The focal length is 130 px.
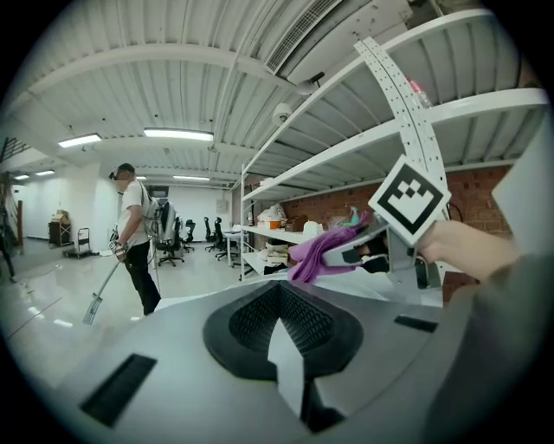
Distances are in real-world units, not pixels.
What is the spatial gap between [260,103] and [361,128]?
5.562 ft

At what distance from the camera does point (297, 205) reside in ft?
5.96

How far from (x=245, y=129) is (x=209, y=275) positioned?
3109mm

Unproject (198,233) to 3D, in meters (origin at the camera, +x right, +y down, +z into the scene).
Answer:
(-3.242, 0.595, 4.902)

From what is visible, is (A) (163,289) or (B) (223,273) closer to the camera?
(A) (163,289)

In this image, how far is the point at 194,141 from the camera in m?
2.39

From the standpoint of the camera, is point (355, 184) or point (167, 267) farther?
point (167, 267)

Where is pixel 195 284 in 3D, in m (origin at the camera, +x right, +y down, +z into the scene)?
(-1.486, 1.174, 1.998)

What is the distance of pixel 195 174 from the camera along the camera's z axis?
13.642 ft

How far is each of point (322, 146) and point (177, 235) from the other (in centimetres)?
357.6

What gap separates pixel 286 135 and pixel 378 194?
3.832 feet

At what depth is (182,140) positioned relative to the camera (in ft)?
7.40

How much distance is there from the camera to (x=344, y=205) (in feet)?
3.88

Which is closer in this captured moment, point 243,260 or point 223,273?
point 243,260

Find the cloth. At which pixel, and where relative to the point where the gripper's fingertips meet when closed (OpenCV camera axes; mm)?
(316, 252), offset (57, 2, 98)

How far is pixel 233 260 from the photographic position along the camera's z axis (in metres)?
3.26

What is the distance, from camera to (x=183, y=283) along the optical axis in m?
1.97

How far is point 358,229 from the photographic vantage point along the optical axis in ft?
0.61
